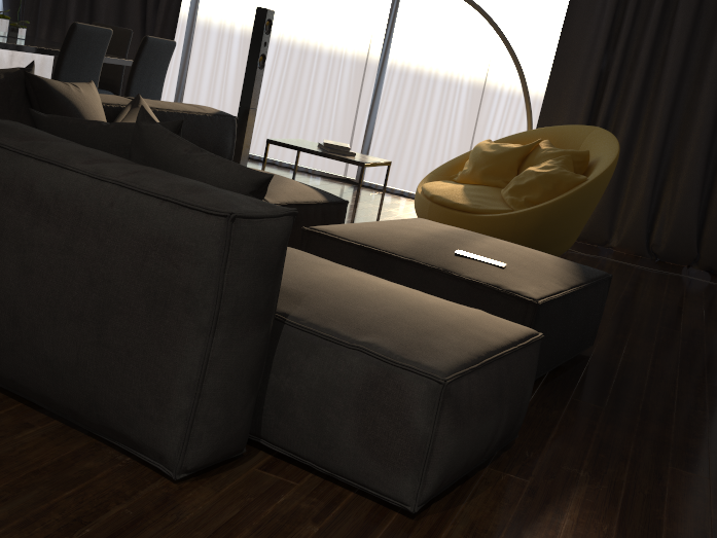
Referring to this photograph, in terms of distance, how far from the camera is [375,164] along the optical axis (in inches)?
199

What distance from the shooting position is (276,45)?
27.4ft

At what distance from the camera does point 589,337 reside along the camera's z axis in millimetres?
4020

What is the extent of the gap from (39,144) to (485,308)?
164 cm

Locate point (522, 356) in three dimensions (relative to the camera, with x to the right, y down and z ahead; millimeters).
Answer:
(479, 256, 2633)

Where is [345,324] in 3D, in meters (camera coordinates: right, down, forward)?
(-0.03, 0.15, 2.40)

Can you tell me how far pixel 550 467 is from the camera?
2.76 m

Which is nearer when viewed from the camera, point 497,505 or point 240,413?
point 240,413

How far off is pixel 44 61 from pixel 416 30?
316 centimetres

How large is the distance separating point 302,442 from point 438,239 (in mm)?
1559

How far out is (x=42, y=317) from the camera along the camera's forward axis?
2.33m

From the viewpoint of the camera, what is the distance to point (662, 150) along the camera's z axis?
730 cm

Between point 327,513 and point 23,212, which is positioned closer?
point 327,513

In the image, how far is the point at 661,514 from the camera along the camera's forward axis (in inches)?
101

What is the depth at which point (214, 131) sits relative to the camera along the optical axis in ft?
15.8

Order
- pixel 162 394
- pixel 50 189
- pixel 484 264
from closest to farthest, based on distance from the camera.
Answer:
pixel 162 394 → pixel 50 189 → pixel 484 264

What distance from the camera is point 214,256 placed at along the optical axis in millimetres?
2111

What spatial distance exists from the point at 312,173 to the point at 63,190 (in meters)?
6.13

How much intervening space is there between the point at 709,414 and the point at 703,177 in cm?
407

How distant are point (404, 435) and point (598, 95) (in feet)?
19.0

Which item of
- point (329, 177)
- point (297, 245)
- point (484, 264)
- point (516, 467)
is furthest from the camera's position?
point (329, 177)

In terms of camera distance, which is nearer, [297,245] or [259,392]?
[259,392]

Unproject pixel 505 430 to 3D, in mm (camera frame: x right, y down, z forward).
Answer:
(422, 463, 2591)
